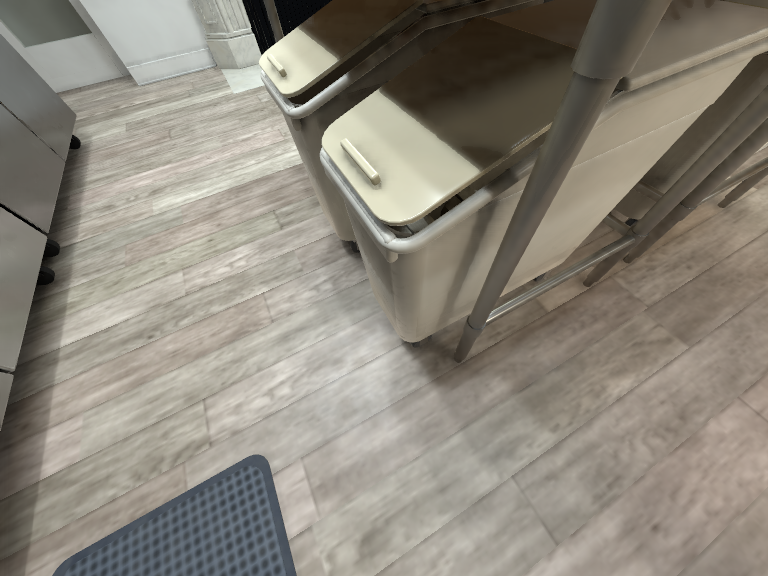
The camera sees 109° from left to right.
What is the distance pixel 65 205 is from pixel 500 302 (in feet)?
7.425

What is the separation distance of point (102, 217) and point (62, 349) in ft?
2.501

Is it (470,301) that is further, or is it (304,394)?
(304,394)

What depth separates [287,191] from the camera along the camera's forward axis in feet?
4.692

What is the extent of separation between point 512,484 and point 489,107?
0.847 meters

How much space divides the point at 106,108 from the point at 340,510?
3195mm

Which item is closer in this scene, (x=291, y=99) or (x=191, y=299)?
(x=291, y=99)

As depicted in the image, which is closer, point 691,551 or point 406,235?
point 406,235

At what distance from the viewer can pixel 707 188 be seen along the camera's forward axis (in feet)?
2.512

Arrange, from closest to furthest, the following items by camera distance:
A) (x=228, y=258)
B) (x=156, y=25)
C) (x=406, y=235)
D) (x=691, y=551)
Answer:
(x=406, y=235), (x=691, y=551), (x=228, y=258), (x=156, y=25)

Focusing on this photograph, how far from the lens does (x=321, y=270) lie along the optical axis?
44.53 inches

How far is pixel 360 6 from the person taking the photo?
0.673 metres

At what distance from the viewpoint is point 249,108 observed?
6.507 ft

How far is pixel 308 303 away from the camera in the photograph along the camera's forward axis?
3.439 feet

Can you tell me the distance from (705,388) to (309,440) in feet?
3.805

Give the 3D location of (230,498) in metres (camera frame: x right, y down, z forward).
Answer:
(-0.406, 0.556, 0.727)

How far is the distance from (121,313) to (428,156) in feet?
4.340

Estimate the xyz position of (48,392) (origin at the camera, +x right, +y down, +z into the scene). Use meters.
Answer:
(-1.128, 0.351, 0.924)

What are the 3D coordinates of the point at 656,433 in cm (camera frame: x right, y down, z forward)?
(74.1, 39.6, 74.8)

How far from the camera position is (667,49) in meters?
0.392

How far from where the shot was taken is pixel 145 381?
0.923 metres

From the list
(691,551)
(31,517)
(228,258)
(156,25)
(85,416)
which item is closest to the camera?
(691,551)

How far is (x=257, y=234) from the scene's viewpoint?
1.271m
